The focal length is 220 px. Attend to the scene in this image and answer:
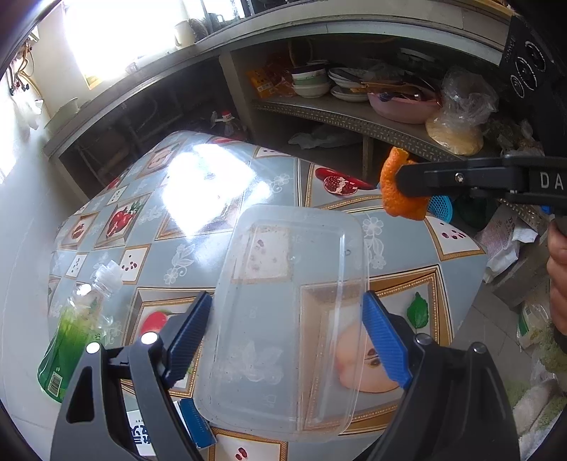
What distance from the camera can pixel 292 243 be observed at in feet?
0.40

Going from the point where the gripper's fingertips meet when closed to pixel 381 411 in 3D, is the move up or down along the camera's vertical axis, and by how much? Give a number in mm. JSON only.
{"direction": "down", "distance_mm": 95}

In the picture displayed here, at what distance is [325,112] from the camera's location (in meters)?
0.69

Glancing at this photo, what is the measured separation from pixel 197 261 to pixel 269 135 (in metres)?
1.07

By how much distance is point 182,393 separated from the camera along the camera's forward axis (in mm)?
147

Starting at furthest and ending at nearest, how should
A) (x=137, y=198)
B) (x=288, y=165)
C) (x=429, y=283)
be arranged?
(x=137, y=198), (x=288, y=165), (x=429, y=283)

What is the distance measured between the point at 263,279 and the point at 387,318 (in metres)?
0.06

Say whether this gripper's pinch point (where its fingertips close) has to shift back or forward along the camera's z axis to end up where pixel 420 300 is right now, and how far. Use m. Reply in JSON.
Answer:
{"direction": "forward", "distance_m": 0.026}

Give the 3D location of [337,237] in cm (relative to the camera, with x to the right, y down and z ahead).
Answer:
(3.1, -0.1, 12.4)

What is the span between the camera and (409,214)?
0.380 feet

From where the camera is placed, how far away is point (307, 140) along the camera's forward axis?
115.0 centimetres

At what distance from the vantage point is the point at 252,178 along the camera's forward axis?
303mm

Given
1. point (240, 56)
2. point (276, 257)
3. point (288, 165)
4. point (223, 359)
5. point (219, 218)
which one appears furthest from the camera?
point (240, 56)

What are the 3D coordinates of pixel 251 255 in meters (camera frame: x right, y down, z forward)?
(-0.018, 0.009, 0.117)

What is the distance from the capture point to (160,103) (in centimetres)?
100.3

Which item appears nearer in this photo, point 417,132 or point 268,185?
point 268,185

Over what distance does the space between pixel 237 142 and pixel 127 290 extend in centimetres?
33.9

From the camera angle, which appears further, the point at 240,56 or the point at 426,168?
the point at 240,56

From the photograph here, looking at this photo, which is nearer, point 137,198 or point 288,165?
point 288,165

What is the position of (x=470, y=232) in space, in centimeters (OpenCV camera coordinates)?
(76.3, -2.7, 64.7)

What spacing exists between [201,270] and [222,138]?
1.085 feet

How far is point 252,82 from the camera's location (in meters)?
0.85

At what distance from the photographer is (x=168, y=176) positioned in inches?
15.25

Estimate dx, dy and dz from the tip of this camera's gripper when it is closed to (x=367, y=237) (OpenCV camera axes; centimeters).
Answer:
(8.3, -3.6, 7.3)

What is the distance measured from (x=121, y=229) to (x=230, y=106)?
1021 millimetres

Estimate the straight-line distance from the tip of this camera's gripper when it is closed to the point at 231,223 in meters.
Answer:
0.16

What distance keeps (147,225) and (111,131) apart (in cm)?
137.4
